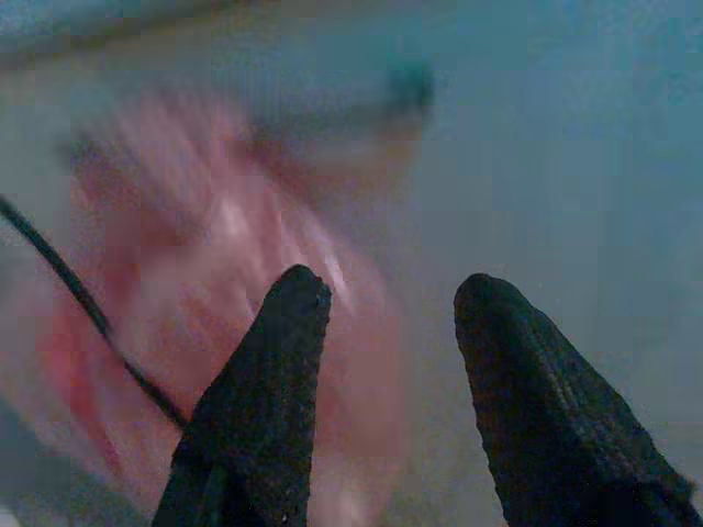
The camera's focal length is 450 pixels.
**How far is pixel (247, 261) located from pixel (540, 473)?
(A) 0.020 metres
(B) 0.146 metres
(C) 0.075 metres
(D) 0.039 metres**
B

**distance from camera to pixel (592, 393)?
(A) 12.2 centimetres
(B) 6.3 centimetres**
B

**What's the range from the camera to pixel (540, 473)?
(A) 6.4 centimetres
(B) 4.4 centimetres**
A

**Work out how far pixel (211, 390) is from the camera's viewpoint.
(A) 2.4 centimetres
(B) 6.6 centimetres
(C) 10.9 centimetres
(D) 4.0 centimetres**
B

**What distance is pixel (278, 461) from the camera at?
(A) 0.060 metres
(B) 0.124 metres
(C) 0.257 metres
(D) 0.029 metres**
A

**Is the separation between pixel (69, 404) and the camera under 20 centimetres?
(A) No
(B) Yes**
A

